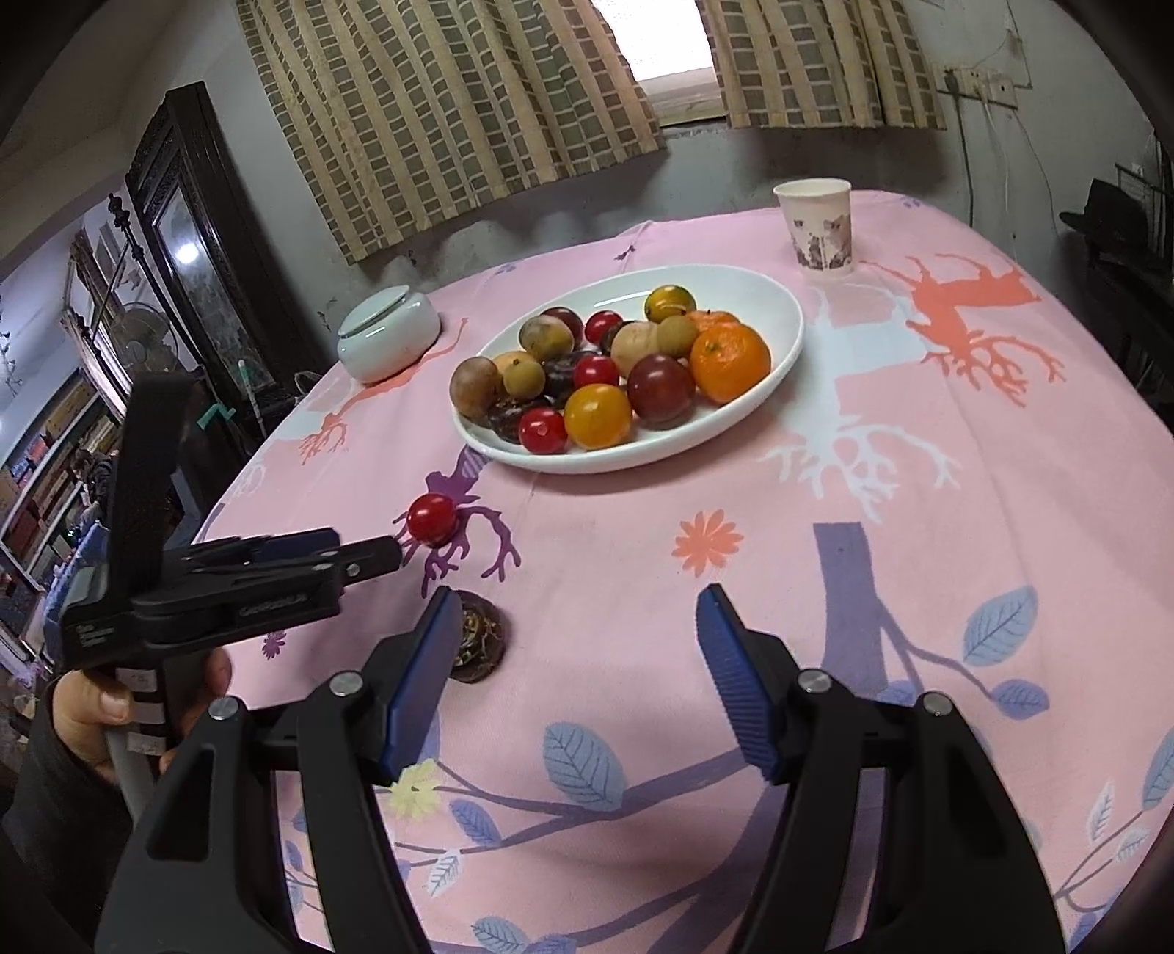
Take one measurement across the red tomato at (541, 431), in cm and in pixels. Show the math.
Actual span ≈ 2.8 cm
Endpoints: (519, 431), (566, 431)
Span in pixels = 566 - 519 = 47 px
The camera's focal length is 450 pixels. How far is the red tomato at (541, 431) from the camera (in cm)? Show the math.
Distance from the camera = focal length * actual span / span in pixels = 450 * 2.8 / 47 = 26.8 cm
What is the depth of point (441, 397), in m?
0.402
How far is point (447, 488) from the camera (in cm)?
30.2
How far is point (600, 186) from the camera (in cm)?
89.6
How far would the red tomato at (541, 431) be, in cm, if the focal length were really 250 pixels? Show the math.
Distance from the camera = focal length * actual span / span in pixels = 250 * 2.8 / 47 = 14.9 cm
